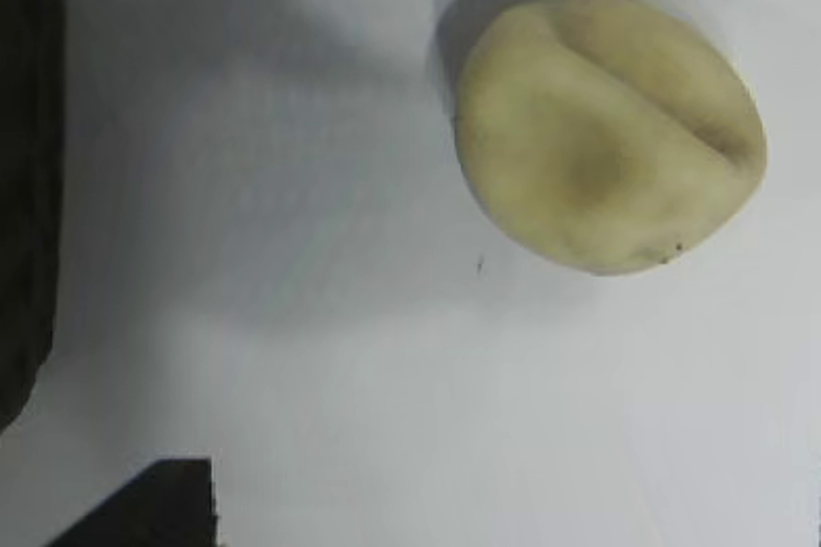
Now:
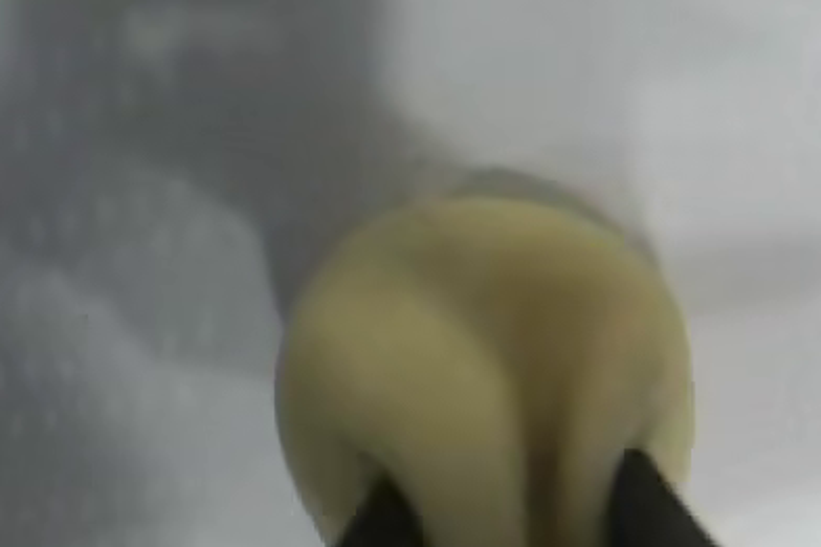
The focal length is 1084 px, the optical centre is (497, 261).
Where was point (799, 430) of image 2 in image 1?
[787, 184]
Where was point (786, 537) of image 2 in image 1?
[770, 257]
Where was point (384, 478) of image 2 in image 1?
on the gripper
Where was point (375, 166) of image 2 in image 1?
out of view
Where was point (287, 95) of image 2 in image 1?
out of view
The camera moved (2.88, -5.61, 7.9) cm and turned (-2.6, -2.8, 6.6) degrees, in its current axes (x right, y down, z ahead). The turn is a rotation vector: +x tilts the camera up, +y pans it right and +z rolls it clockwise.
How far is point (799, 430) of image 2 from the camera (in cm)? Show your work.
Match in image 1: (787, 184)
Lens distortion: small
Corrected for the turn = (787, 184) rotated by (2.6, 2.8, -6.6) degrees = (832, 96)
Shift in y = 96 - 430 = -334 px
Pixels from centre = 96 - 261 = -165 px
Depth = (focal length * move down - pixels from centre * move ahead) / shift = (1084 * (-5.61) - (-165) * 7.9) / (-334) = (-6081.24 - (-1303.5)) / (-334) = -4777.74 / (-334) = 14.3 cm
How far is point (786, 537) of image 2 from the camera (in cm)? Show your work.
Match in image 1: (770, 257)
Lens distortion: small
Corrected for the turn = (770, 257) rotated by (2.6, 2.8, -6.6) degrees = (822, 173)
Shift in y = 173 - 537 = -364 px
Pixels from centre = 173 - 261 = -88 px
Depth = (focal length * move down - pixels from centre * move ahead) / shift = (1084 * (-5.61) - (-88) * 7.9) / (-364) = (-6081.24 - (-695.2)) / (-364) = -5386.04 / (-364) = 14.8 cm
